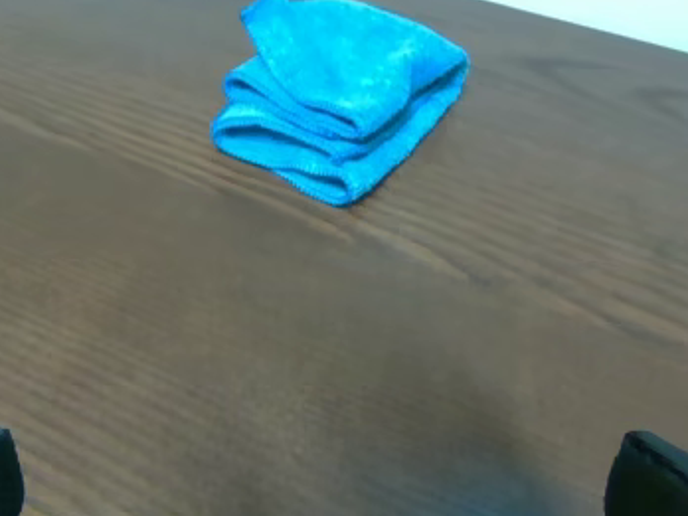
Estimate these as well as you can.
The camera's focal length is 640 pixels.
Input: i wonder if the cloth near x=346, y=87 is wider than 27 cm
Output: No
